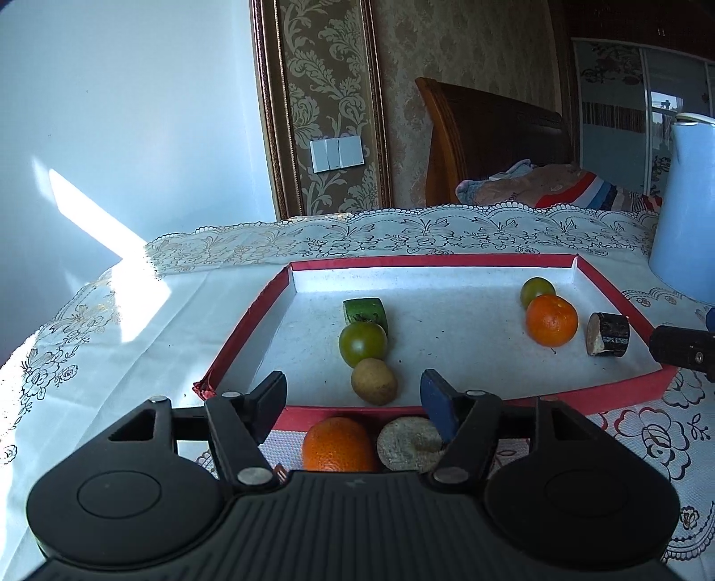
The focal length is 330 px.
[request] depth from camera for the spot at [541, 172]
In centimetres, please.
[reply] Close to 127.3 centimetres.
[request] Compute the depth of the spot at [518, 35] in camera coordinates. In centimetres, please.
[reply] About 137.3 centimetres.
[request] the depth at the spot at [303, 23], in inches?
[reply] It's 26.1 inches away.
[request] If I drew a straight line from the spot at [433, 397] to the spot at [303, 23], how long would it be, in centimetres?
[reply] Approximately 95.2 centimetres.
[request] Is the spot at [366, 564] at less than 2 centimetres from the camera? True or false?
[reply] False.
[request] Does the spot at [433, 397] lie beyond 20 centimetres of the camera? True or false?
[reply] False.
